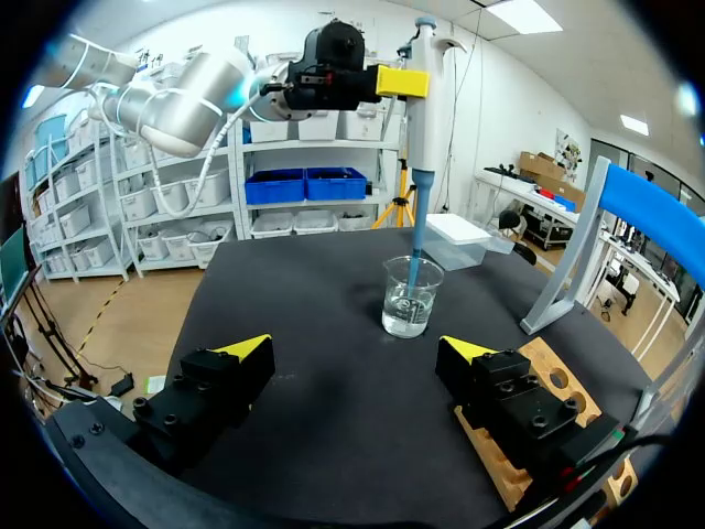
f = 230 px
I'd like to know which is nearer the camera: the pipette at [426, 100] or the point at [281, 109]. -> The pipette at [426, 100].
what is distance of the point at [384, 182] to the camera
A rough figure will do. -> 2.08 meters.
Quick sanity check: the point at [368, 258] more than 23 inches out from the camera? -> No
